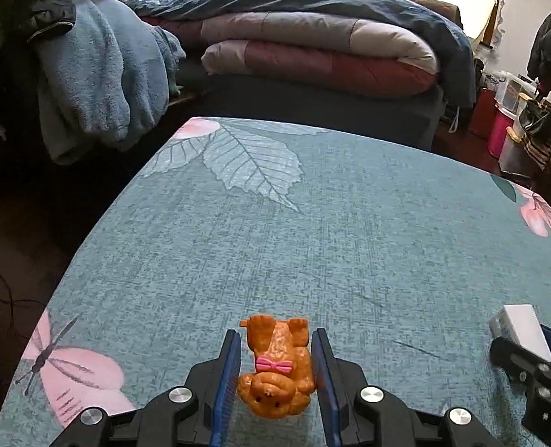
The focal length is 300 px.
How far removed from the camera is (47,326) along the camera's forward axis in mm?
134

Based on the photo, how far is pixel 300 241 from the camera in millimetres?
208

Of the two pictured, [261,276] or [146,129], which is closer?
[261,276]

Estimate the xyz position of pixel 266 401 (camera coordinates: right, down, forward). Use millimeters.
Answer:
(-3, 60, 88)

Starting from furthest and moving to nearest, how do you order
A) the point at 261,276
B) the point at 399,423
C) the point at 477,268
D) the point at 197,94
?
the point at 197,94 > the point at 477,268 > the point at 261,276 > the point at 399,423

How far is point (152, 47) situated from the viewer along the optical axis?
0.53 metres

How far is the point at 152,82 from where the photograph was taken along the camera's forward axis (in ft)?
1.77

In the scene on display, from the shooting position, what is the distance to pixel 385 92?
52.6 centimetres

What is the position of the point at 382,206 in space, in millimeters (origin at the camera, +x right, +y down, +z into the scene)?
(94, -17, 252)

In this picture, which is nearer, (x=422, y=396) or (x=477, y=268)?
(x=422, y=396)

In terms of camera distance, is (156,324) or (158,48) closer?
(156,324)

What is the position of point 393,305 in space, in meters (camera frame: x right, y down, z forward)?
(0.074, 0.050, 0.171)

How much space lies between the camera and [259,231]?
213mm

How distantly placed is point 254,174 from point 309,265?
11.6 centimetres

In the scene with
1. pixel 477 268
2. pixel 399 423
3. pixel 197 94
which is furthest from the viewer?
pixel 197 94

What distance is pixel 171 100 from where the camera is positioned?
26.60 inches

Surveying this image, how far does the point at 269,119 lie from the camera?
681mm

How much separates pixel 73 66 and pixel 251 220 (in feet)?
1.48

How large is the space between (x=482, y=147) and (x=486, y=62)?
952mm

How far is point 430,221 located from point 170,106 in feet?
2.10

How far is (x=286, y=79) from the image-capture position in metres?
0.61

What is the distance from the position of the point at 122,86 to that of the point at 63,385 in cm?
54.6

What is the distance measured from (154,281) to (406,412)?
15.5 centimetres
